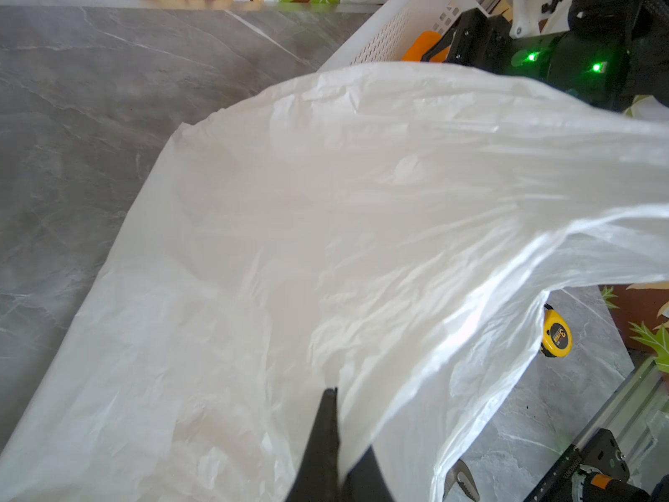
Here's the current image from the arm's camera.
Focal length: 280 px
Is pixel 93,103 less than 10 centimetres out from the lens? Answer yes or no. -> No
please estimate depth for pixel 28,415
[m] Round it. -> 0.22
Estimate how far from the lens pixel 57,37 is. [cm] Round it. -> 29
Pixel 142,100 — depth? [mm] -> 310
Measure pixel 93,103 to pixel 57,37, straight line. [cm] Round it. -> 8
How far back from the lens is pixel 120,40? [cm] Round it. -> 32
